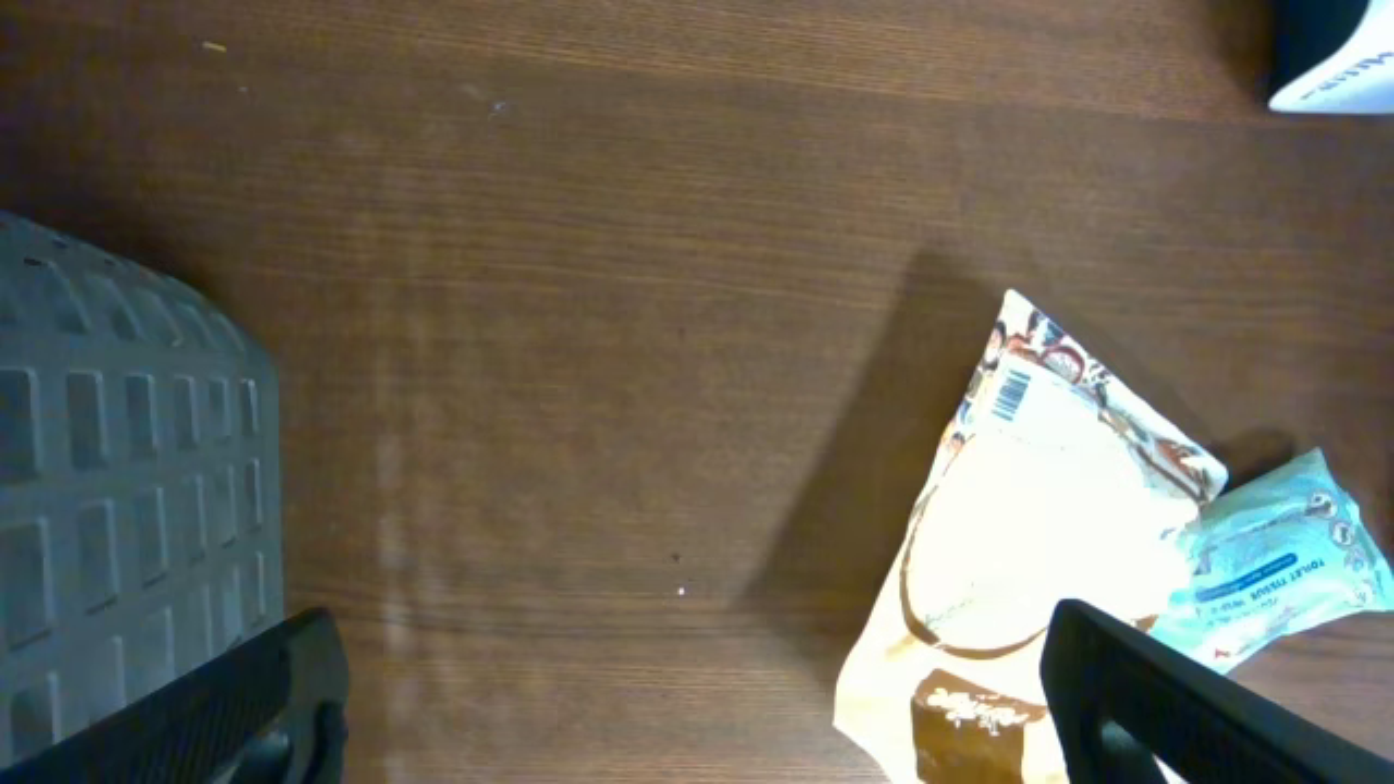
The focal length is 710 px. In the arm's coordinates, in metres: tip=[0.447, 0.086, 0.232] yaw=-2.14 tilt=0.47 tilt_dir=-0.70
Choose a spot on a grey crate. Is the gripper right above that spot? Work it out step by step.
Grey crate: pixel (138, 382)
Going straight down, the gripper lands at: (662, 467)
Error right in the image ≈ -0.162 m
Error up in the image ≈ 0.035 m
Image right, in the arm's axes = (cos(yaw), sin(yaw)) = (cos(-2.14), sin(-2.14)) = (-0.539, -0.842)
Image up, in the arm's axes = (-sin(yaw), cos(yaw)) = (0.842, -0.539)
Move = error right × image right + error up × image up = -0.162 × (-0.539, -0.842) + 0.035 × (0.842, -0.539) = (0.117, 0.118) m
Target = tip + move = (0.447, 0.086) + (0.117, 0.118) = (0.564, 0.204) m
Length of the move = √(0.117² + 0.118²) = 0.166 m
Lined up (within 0.02 m)? 0.166 ≥ 0.02, so no
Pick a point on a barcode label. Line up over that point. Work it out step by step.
Barcode label: pixel (1013, 384)
Going straight down, the gripper lands at: (662, 467)
Error right in the image ≈ 0.160 m
Error up in the image ≈ 0.042 m
Image right, in the arm's axes = (cos(yaw), sin(yaw)) = (cos(-2.14), sin(-2.14)) = (-0.539, -0.842)
Image up, in the arm's axes = (-sin(yaw), cos(yaw)) = (0.842, -0.539)
Move = error right × image right + error up × image up = 0.160 × (-0.539, -0.842) + 0.042 × (0.842, -0.539) = (-0.051, -0.157) m
Target = tip + move = (0.447, 0.086) + (-0.051, -0.157) = (0.396, -0.071) m
Length of the move = √((-0.051)² + (-0.157)²) = 0.165 m
Lined up before the move (within 0.02 m)? 0.165 ≥ 0.02, so no
